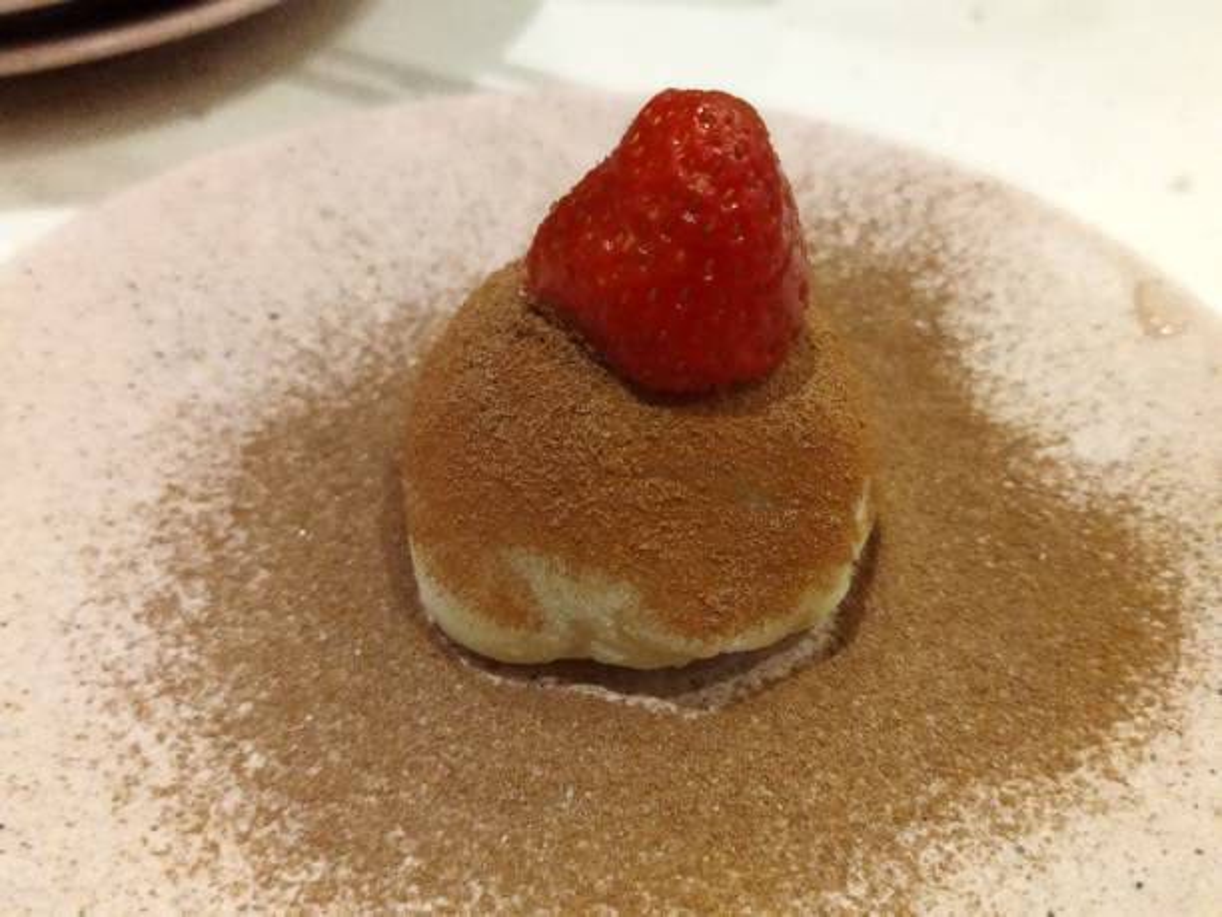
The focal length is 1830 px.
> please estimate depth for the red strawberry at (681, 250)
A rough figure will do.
Roughly 21 centimeters from the viewpoint.
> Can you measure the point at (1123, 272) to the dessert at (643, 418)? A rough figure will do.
Somewhere around 9 centimeters.
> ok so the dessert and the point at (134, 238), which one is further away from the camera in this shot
Probably the point at (134, 238).
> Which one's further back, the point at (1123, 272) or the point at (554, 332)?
The point at (1123, 272) is farther.
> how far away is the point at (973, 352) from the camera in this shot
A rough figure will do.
Roughly 27 centimeters.
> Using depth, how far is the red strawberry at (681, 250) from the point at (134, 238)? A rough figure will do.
About 10 centimeters.
